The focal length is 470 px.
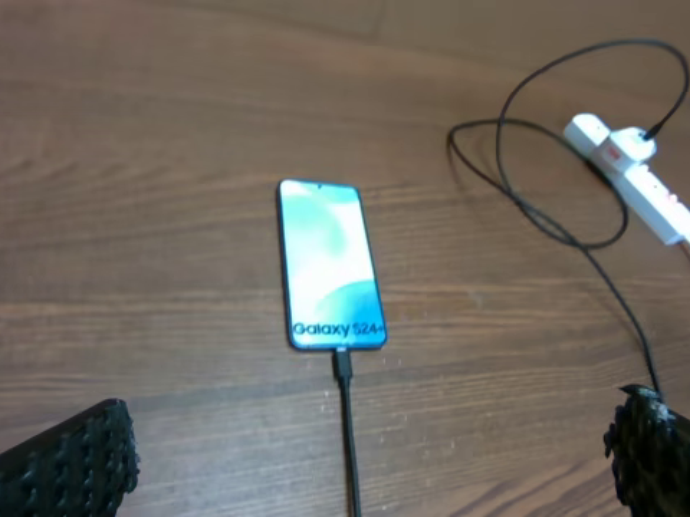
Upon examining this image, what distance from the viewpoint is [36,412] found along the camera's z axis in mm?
266

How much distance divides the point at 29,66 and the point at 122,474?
440 mm

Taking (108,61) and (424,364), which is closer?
(424,364)

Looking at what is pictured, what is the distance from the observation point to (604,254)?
51.1 cm

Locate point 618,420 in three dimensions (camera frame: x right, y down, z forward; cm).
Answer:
(5.5, 3.2, 9.1)

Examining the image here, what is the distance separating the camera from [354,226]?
0.41 meters

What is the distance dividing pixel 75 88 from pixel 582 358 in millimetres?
507

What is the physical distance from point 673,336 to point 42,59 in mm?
662

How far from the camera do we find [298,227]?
388 millimetres

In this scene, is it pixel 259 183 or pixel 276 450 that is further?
pixel 259 183

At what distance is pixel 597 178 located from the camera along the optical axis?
59.6 centimetres

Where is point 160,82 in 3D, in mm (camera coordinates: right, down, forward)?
(-174, -166, 444)

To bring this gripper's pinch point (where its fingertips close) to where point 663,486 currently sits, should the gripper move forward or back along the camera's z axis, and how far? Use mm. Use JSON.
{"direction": "back", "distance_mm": 18}

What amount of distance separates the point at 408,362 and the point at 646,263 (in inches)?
13.88

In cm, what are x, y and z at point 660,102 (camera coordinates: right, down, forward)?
(56.5, -27.9, 81.3)

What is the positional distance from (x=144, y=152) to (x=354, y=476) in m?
0.30

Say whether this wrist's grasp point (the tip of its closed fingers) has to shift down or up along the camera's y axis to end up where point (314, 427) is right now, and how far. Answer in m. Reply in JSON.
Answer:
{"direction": "down", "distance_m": 0.078}

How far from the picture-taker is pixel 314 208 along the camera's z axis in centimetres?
40.4

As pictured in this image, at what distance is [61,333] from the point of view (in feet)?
0.96

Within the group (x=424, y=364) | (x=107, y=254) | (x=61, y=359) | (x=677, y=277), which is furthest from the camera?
(x=677, y=277)

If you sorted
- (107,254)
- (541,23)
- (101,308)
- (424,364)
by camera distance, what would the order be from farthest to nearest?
(541,23) → (424,364) → (107,254) → (101,308)

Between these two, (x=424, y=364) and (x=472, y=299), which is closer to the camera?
(x=424, y=364)

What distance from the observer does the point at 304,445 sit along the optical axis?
11.84 inches

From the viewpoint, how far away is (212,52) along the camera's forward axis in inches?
19.47

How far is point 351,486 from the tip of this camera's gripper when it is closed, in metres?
0.23

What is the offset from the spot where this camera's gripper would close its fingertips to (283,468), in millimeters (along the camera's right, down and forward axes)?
(-40, 96, 194)

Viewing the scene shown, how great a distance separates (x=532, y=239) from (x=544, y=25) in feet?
1.21
